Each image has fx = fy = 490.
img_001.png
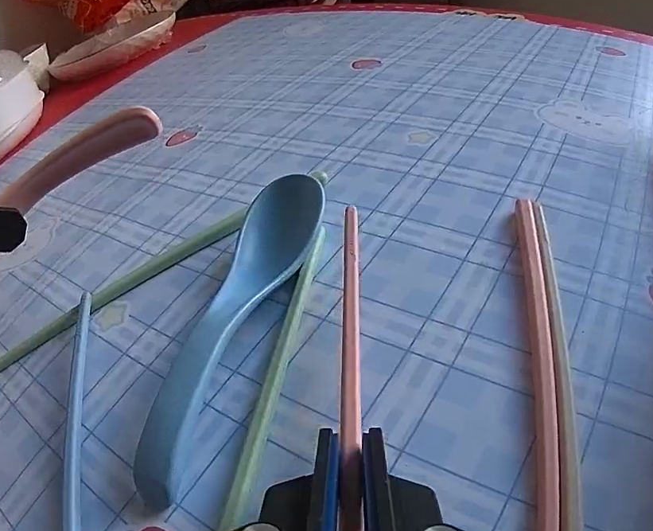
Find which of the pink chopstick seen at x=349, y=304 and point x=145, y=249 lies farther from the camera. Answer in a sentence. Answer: Point x=145, y=249 sits farther back.
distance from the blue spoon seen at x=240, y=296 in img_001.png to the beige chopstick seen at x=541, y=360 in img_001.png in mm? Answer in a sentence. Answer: I'd say 109 millimeters.
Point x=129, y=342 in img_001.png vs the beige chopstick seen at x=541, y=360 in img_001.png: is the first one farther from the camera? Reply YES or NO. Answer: YES.
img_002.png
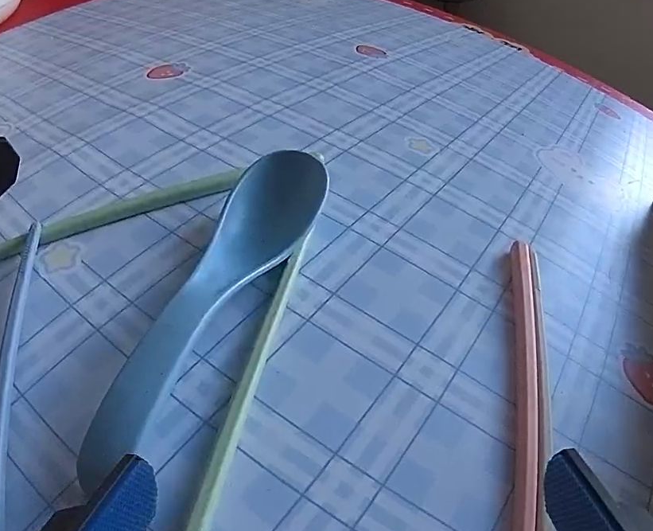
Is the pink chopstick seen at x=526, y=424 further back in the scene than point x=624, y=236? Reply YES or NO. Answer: NO.
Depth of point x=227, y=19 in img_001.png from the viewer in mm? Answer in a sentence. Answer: I'd say 659 millimeters.
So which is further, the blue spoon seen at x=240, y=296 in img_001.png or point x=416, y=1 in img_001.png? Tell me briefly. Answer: Probably point x=416, y=1 in img_001.png.
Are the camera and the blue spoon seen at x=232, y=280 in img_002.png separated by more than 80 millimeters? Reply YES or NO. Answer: YES.
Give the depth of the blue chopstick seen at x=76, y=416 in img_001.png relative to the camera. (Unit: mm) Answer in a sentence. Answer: The blue chopstick seen at x=76, y=416 in img_001.png sits about 168 millimeters away.
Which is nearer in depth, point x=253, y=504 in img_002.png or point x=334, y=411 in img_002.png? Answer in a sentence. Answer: Point x=253, y=504 in img_002.png is in front.
